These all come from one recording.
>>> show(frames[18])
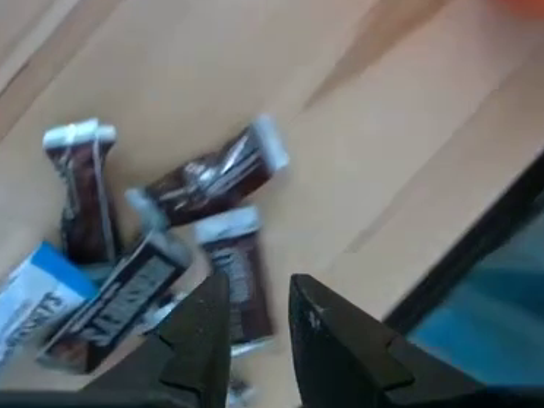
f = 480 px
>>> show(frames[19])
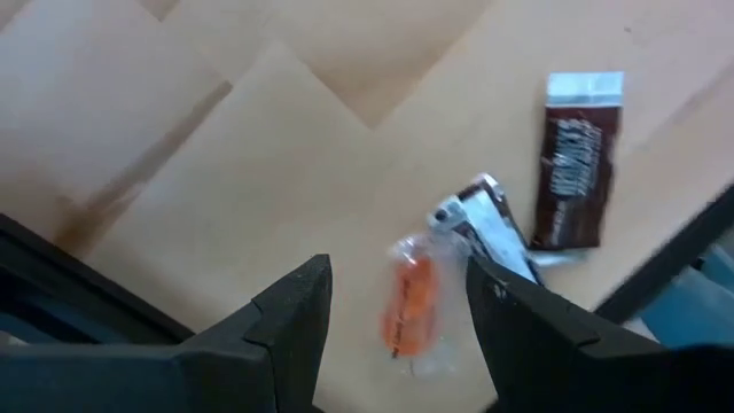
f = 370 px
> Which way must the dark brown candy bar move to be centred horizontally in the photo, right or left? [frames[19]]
left
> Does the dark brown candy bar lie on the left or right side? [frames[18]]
left
